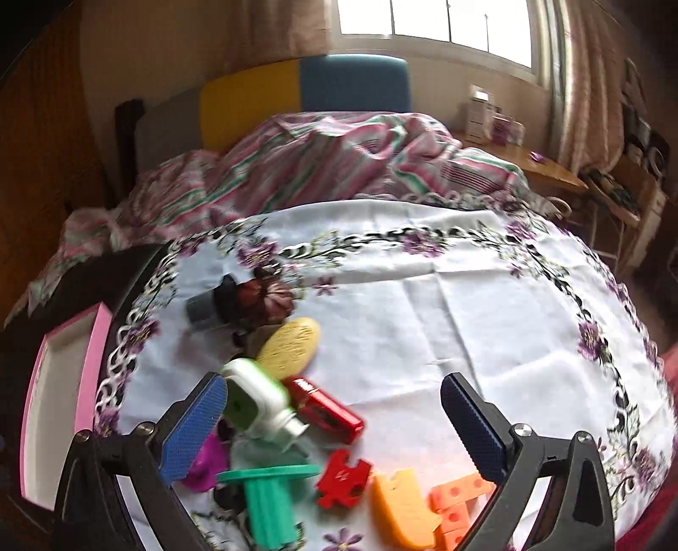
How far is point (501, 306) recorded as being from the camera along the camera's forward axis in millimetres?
263

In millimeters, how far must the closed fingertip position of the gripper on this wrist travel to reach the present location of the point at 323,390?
81

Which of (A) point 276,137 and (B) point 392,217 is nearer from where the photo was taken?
(B) point 392,217

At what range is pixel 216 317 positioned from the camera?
0.807ft

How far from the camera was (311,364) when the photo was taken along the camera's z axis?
0.782 ft

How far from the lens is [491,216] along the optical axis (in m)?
0.39

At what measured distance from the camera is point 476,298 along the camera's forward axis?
27.4 cm

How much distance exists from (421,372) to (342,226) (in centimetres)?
25.6

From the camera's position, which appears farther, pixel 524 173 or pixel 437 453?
pixel 524 173

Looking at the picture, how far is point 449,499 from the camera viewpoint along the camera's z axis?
0.404 ft

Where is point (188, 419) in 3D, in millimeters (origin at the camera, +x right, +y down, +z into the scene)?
(-50, 42, 72)

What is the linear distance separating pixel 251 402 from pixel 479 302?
260mm

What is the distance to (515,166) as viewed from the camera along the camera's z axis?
0.39 meters

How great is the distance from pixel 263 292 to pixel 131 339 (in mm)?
202

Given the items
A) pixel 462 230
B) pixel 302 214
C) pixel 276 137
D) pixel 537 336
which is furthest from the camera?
pixel 276 137

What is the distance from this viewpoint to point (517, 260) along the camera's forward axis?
0.32 m

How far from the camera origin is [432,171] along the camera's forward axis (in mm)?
420

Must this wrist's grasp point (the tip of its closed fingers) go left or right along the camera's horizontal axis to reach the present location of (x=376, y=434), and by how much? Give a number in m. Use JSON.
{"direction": "right", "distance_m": 0.033}

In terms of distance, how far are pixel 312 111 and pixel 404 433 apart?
0.90m

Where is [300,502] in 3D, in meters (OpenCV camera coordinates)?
(-0.024, 0.154, 0.148)

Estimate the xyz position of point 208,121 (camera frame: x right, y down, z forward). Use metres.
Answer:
(-0.453, -0.635, 0.706)

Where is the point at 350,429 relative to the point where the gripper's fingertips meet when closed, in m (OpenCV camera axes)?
(0.012, 0.061, 0.044)

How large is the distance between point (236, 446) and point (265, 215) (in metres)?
0.36

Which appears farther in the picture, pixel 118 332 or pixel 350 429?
pixel 118 332

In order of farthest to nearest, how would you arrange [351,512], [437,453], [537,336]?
[537,336]
[437,453]
[351,512]

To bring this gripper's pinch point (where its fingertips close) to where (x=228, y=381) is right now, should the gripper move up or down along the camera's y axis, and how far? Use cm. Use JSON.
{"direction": "down", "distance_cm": 2.6}

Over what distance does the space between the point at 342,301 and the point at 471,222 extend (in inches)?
10.46
